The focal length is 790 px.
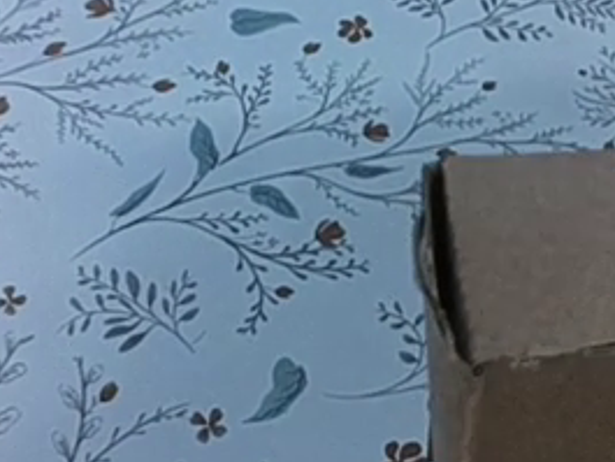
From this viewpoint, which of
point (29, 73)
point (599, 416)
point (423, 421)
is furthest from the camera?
point (29, 73)

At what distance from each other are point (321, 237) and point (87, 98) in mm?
125

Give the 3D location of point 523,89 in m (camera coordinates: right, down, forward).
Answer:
(0.097, -0.064, 0.345)

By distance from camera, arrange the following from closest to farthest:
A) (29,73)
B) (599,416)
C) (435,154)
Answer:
(599,416) → (435,154) → (29,73)

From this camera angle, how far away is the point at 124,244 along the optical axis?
30.7cm

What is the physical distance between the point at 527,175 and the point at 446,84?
0.781 ft

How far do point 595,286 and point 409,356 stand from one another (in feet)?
0.677

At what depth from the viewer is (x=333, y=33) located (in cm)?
36.1

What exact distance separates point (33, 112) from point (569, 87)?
244mm

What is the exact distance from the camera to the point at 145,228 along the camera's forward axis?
0.310 m

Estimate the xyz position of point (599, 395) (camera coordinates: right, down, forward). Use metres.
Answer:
(0.051, 0.030, 0.133)

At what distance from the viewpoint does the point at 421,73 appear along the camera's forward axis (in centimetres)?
34.9

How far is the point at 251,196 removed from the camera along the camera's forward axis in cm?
31.8

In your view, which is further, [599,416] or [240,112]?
[240,112]

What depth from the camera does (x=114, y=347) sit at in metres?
0.286

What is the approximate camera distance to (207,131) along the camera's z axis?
0.333 metres

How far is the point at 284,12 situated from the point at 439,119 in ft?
0.310

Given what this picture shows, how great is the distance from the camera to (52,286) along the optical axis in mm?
297

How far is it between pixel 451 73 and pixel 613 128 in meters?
0.078

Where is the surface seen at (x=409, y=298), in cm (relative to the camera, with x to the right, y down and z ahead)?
(3.8, 2.5, 29.5)

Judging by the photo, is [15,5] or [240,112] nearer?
[240,112]

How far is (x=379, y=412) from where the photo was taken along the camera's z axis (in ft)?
0.894

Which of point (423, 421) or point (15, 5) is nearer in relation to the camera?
point (423, 421)
